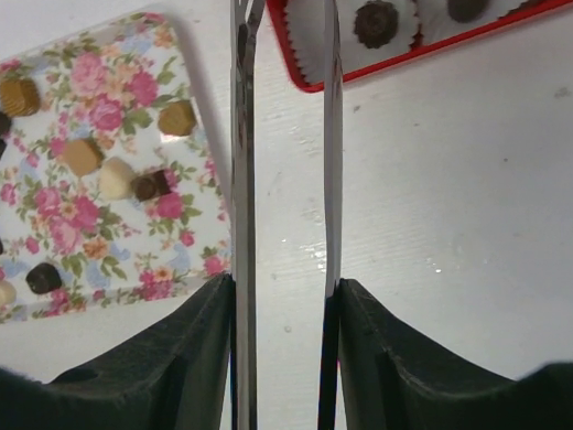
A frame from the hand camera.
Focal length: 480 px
Prompt: will need to grip the round dark chocolate located at (376, 17), how wide is it
Reply in plain English.
Response: I'd estimate 28 mm.

Prompt: Would you say the round dark chocolate located at (376, 17) or the flower-patterned tray is farther from the camera? Reply in plain English.
Response: That would be the flower-patterned tray.

Prompt: The round dark chocolate located at (376, 17) to the flower-patterned tray located at (132, 250), how far? Reply in plain English.
Response: Best guess: 266 mm.

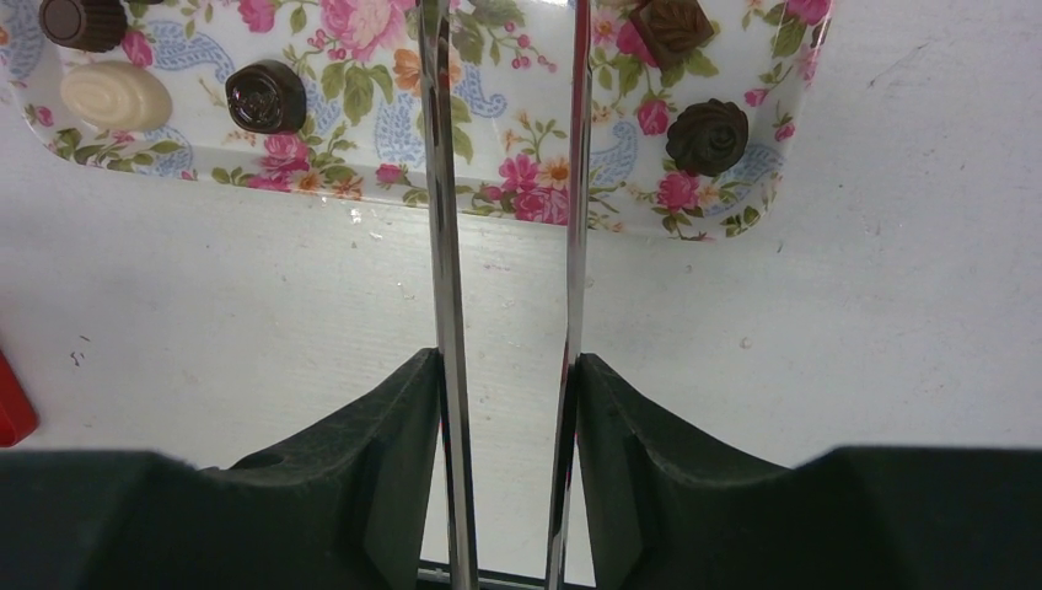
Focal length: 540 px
Prompt: will need to grip the brown chocolate located at (707, 135), how wide is it
Reply in plain English.
Response: I'd estimate 29 mm.

Prompt: The flower-patterned tray located at (345, 39) to the brown chocolate located at (707, 135), how far? Reply in plain English.
Response: Best guess: 141 mm.

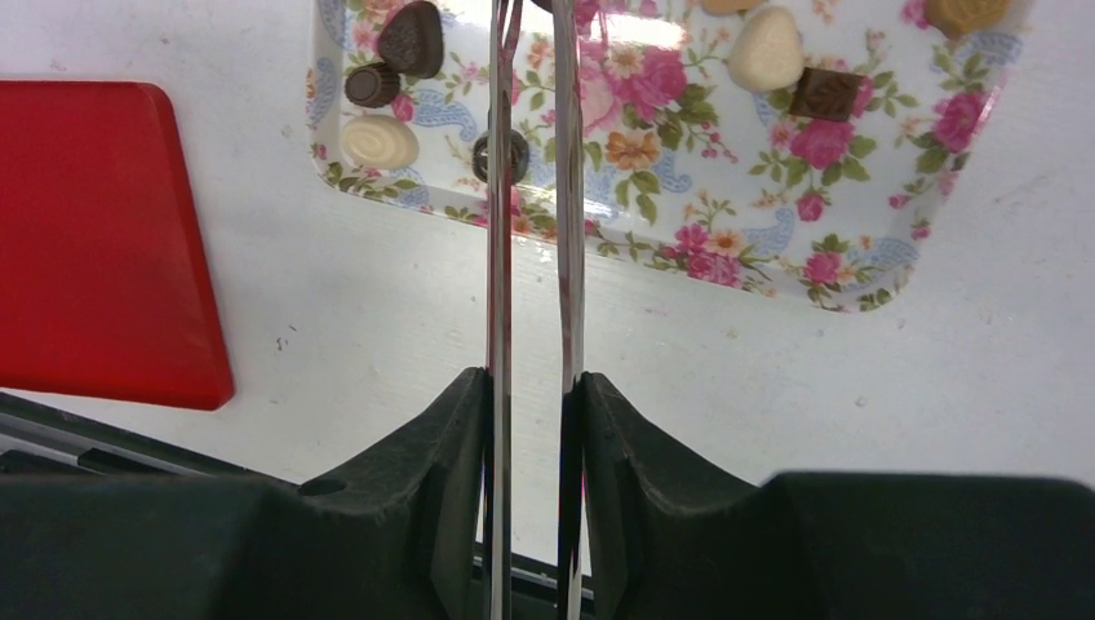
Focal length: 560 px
Prompt: The flower-patterned tray located at (754, 199) to the round dark chocolate located at (375, 80), how far? Reply in plain English.
Response: Best guess: 187 mm.

